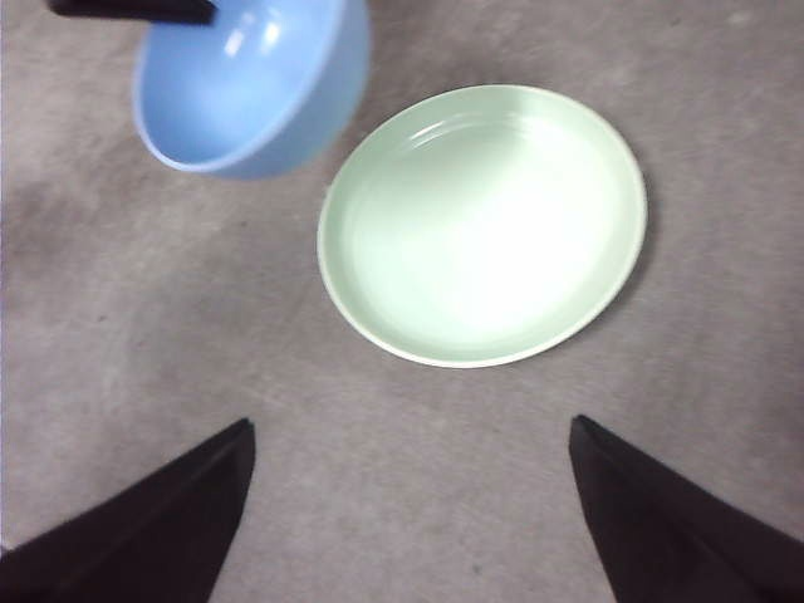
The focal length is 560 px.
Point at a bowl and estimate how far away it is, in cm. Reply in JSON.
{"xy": [245, 82], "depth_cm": 33.6}
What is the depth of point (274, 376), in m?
0.363
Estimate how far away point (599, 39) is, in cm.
41.6
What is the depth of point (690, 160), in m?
0.359
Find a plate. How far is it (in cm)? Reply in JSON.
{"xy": [484, 226], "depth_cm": 36.7}
